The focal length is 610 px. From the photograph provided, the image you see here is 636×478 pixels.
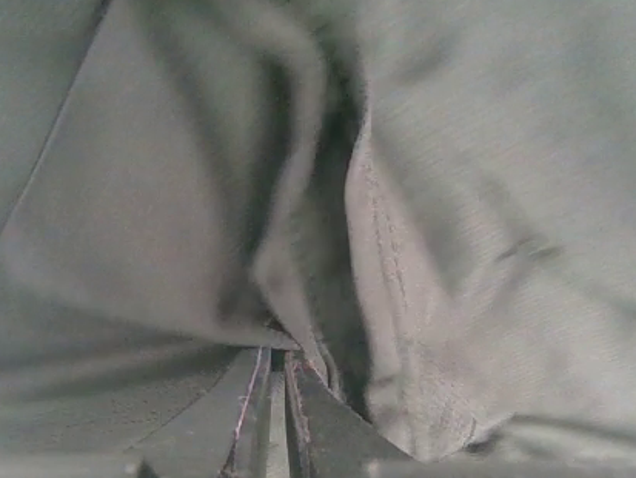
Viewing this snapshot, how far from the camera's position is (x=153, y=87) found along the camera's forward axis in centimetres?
13.1

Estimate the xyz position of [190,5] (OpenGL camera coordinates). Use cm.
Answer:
(-2.7, 4.8, -12.7)

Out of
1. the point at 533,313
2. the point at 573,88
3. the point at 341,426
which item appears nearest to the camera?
the point at 341,426

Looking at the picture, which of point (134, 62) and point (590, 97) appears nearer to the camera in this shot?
point (134, 62)

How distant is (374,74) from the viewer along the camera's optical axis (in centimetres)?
14.0

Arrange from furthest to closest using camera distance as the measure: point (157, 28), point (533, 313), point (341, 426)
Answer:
point (533, 313) → point (157, 28) → point (341, 426)

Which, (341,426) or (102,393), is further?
(102,393)

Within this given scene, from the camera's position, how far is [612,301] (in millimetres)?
180

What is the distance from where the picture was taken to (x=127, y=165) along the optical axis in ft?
0.446

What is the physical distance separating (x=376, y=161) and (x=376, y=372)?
57 mm

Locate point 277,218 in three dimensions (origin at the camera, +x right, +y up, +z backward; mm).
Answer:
(-10, 5, -147)

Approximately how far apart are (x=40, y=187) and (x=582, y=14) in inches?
5.08

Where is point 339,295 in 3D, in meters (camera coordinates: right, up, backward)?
(0.005, -0.015, -0.157)

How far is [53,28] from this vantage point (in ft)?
0.405

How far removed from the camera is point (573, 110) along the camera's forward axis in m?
0.154

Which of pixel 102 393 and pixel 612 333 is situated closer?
pixel 102 393

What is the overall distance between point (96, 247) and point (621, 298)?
147mm

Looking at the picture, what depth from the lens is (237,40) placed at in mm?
132

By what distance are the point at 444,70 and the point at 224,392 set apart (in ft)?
0.292

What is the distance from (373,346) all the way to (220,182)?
0.059 m

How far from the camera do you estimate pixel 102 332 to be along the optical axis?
0.151 m

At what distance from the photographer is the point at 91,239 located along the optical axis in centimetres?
14.0
